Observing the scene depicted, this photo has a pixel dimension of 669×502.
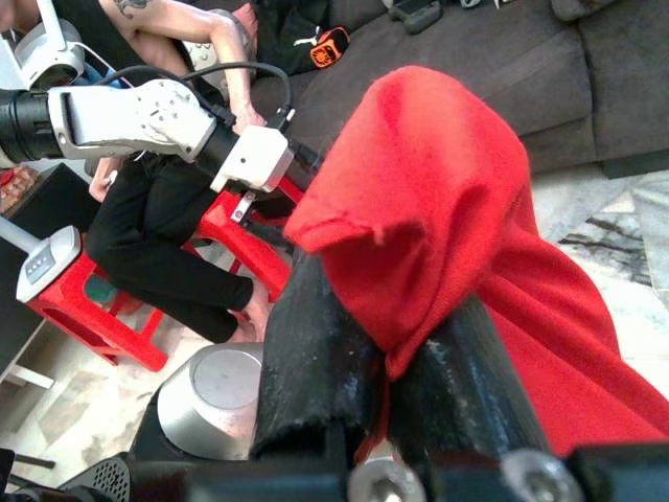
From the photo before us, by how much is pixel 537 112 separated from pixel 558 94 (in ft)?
0.160

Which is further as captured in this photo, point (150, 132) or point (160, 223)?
point (160, 223)

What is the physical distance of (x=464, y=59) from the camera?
88.4 centimetres

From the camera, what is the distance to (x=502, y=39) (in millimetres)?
846

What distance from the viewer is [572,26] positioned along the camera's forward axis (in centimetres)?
77.5

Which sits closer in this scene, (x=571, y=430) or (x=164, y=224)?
(x=571, y=430)

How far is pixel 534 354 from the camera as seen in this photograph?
10.4 cm

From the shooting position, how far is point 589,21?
0.749 meters

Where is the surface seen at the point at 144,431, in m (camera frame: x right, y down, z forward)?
(-0.138, 0.138, 0.313)

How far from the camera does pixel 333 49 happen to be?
1259 millimetres

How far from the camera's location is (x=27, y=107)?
1.153 ft

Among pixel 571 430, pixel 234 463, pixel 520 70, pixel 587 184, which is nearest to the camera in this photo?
pixel 234 463

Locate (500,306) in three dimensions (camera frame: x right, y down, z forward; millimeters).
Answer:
(41, 15, 103)

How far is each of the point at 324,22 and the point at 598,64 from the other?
88.4 cm

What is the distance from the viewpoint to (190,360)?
333 mm

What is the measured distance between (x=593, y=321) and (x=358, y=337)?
9.0 centimetres

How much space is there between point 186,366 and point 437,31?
0.973m

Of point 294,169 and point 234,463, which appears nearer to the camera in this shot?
point 234,463

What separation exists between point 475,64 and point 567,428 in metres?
0.907

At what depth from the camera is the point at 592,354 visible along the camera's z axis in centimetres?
10.7

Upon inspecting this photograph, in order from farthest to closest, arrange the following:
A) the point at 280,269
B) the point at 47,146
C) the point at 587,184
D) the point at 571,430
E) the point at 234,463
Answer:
the point at 280,269 > the point at 587,184 > the point at 47,146 > the point at 571,430 > the point at 234,463

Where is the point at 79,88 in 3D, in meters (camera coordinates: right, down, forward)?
(-0.217, -0.135, 0.367)

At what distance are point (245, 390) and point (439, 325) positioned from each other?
288mm
